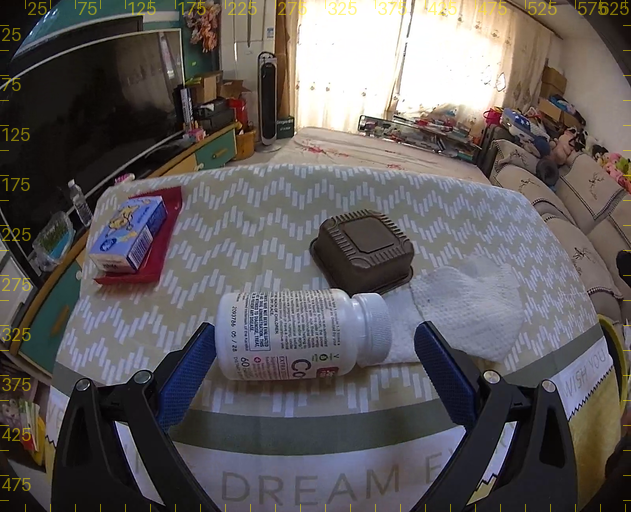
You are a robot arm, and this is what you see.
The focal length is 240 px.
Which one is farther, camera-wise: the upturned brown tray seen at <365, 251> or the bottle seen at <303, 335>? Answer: the upturned brown tray
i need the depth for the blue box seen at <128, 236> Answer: roughly 158 millimetres
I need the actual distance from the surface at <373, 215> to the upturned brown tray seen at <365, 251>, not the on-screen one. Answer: roughly 42 millimetres
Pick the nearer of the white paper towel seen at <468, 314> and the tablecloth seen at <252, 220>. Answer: the white paper towel
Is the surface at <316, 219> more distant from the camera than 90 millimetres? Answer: yes
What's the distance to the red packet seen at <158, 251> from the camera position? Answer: roughly 182 millimetres
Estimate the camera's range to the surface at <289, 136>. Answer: roughly 2201 millimetres
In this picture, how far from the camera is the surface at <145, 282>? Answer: roughly 162 millimetres
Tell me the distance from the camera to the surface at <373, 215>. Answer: roughly 188 millimetres
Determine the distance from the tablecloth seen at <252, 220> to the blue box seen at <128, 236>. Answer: roughly 112 millimetres
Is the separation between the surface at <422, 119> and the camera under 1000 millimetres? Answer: no
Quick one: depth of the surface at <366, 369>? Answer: roughly 132 millimetres
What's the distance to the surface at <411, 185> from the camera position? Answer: roughly 245 millimetres
